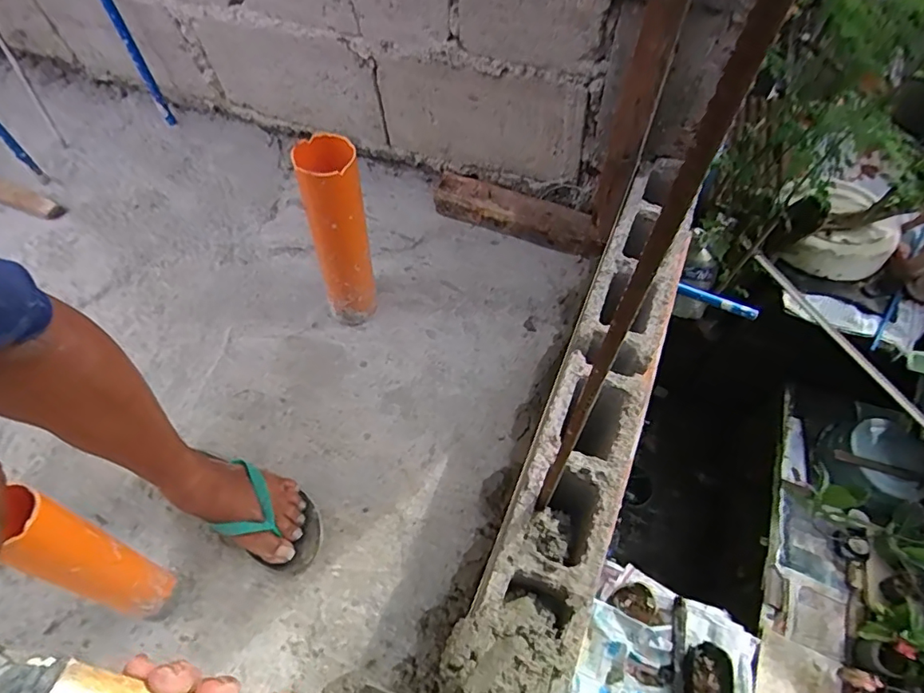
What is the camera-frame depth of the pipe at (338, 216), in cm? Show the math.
Edges: (318, 133), (364, 319)
Physical size across the line of sight ≈ 28.9 cm
Apparent size = √((364 - 318)² + (319 - 133)²) = 192 px
Focal length ≈ 510 px
Depth = focal length · physical size / apparent size = 510 · 28.9 / 192 = 76.8 cm
